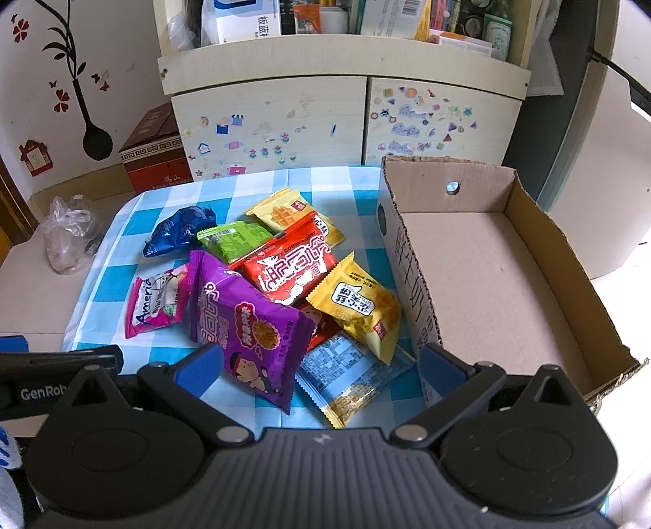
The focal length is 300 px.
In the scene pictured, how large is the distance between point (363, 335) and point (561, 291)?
0.775 ft

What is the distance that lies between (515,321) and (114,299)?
0.434m

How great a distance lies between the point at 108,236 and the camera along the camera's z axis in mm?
361

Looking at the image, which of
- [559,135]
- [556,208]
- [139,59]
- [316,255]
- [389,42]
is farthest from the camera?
[139,59]

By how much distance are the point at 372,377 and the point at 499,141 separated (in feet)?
1.445

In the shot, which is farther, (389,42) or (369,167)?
(369,167)

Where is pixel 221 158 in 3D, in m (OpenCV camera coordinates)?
(-0.145, -0.168, 0.406)

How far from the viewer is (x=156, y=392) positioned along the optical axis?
69mm

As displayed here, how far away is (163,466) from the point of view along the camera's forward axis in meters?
0.041

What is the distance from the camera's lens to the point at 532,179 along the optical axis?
0.452 metres

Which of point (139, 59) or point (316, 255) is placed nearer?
point (316, 255)

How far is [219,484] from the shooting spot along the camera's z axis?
0.040 metres

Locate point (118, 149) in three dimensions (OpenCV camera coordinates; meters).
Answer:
(-0.676, -0.415, 0.785)

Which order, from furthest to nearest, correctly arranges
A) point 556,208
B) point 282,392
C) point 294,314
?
point 556,208 → point 282,392 → point 294,314

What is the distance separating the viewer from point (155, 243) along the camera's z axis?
28.3cm

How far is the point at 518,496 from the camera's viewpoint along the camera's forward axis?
32 mm

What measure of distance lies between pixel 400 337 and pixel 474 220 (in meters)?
0.197

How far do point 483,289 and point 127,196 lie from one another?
1085 mm

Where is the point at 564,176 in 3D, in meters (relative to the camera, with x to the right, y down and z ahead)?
(0.402, -0.160, 0.361)

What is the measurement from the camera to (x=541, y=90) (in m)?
0.342

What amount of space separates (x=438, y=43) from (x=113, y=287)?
525mm

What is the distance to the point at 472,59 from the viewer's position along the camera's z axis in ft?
0.998

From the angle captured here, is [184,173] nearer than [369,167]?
No
